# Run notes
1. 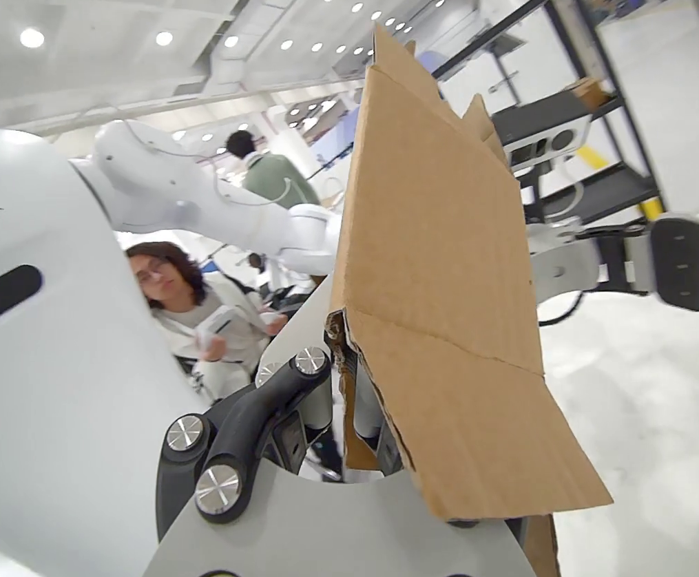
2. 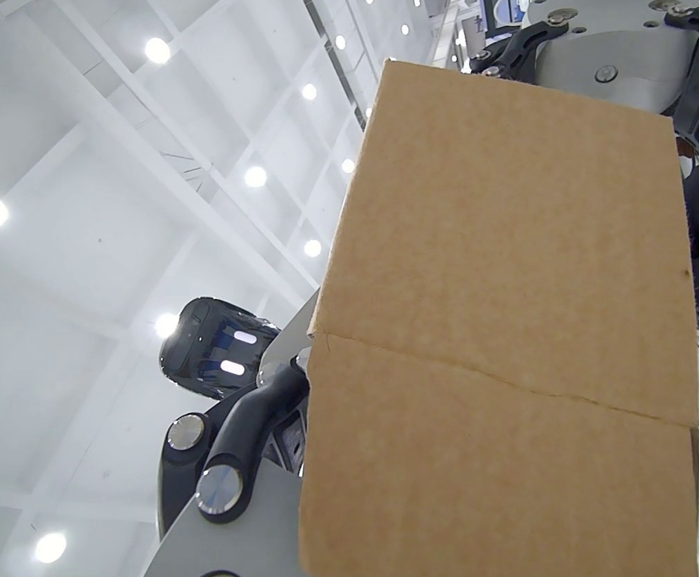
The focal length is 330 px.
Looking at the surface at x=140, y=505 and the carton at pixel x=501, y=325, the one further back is the surface at x=140, y=505.
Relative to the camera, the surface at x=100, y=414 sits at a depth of 405.0 centimetres.
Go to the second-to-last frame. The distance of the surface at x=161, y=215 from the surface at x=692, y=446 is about 58.3 centimetres.
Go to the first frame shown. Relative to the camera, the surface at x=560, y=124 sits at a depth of 20.0 centimetres.
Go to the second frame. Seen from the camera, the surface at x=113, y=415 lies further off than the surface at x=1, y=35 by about 142.2 centimetres.
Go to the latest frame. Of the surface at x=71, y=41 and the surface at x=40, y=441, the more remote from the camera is the surface at x=40, y=441.
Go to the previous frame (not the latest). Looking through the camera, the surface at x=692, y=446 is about 24.6 centimetres away.
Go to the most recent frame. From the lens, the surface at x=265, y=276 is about 500.4 centimetres away.
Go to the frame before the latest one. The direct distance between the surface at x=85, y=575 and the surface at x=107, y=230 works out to 29.3 centimetres.
